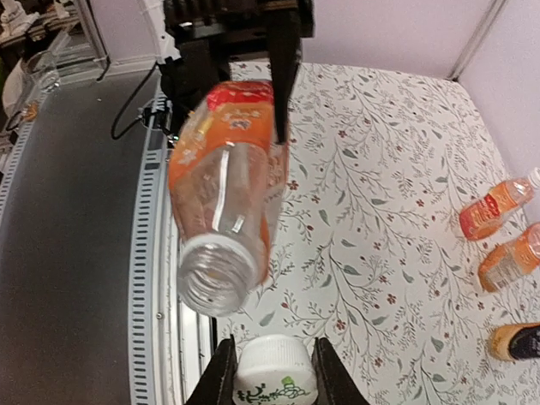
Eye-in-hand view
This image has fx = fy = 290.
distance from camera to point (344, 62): 72.2 cm
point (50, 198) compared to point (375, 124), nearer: Point (50, 198)
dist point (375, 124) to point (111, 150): 54.9 cm
